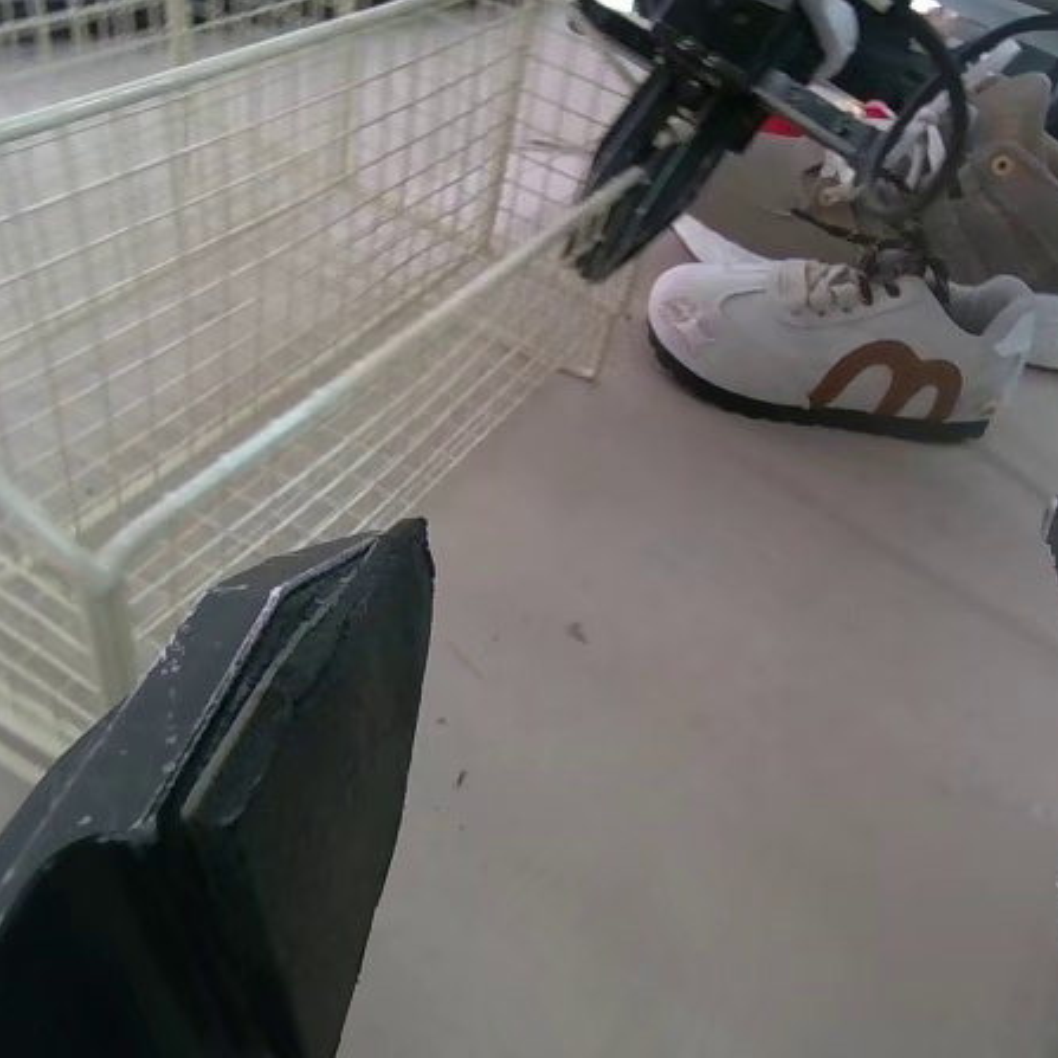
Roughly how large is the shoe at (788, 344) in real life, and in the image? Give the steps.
Real size ≈ 15.8 cm
Endpoints: (651, 333), (1024, 363)
Size in the image = √((1024 − 651)² + (363 − 333)²) = 374 px
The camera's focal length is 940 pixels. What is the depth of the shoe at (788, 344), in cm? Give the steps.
Depth = focal length × real size / size in the image = 940 × 15.8 / 374 = 39.7 cm
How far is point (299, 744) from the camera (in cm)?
6.5
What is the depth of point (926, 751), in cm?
28.9
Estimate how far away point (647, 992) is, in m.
0.222
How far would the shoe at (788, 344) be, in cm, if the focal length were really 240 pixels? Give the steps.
Depth = focal length × real size / size in the image = 240 × 15.8 / 374 = 10.1 cm
